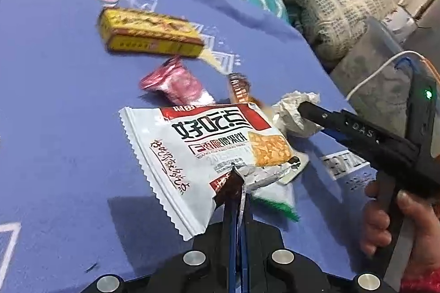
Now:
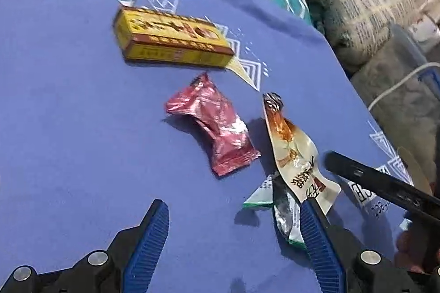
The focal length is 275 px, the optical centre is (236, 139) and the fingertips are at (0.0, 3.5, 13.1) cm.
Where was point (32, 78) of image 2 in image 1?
[29, 64]
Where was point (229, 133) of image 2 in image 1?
[198, 105]
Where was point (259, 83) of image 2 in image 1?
[231, 70]
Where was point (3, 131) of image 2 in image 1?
[4, 104]
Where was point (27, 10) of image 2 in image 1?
[23, 13]
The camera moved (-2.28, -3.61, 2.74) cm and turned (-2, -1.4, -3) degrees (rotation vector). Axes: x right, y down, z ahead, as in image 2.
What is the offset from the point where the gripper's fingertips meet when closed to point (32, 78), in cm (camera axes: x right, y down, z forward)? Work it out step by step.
In image 1: (29, 64)
Lens distortion: too large to triangulate
Estimated depth ≈ 15.6 cm
Right of the camera ≈ -14.9 cm
Down from the camera ≈ -4.4 cm
From the fingertips = (right, down, depth) - fingertips = (-14.9, -4.4, 15.6) - (0.0, 3.5, 13.1) = (-14.9, -7.9, 2.5) cm
Would closing now pinch that exact spot? no
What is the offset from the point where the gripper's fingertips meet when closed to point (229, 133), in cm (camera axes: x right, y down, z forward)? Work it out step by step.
In image 1: (198, 105)
Lens distortion: small
Corrected for the turn = (198, 105) rotated by (2, 1.4, 3) degrees = (207, 94)
Parallax in y = 94 - 133 = -39 px
Pixels from centre = 94 - 139 = -45 px
Depth = (focal length × move down - pixels from centre × move ahead) / parallax = (275 × (-3.61) - (-45) × 2.74) / (-39) = (-992.75 - (-123.3)) / (-39) = -869.45 / (-39) = 22.3 cm
Right of the camera = (x - centre x) × depth / focal length = (229 - 236) × 22.3 / 275 = -0.6 cm
Down from the camera = (y - centre y) × depth / focal length = (133 - 139) × 22.3 / 275 = -0.5 cm
From the fingertips = (right, down, depth) - fingertips = (-0.6, -0.5, 22.3) - (0.0, 3.5, 13.1) = (-0.6, -4.0, 9.2) cm
Would closing now pinch that exact spot? no
